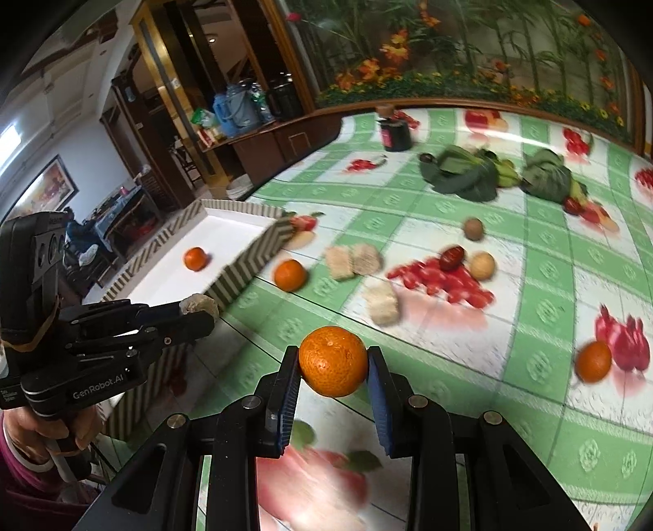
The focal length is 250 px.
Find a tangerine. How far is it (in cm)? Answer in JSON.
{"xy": [332, 354], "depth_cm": 10.3}
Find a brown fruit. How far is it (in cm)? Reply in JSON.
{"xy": [452, 257], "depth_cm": 19.1}
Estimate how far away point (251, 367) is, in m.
0.192
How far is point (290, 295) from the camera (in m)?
0.235
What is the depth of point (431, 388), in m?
0.144
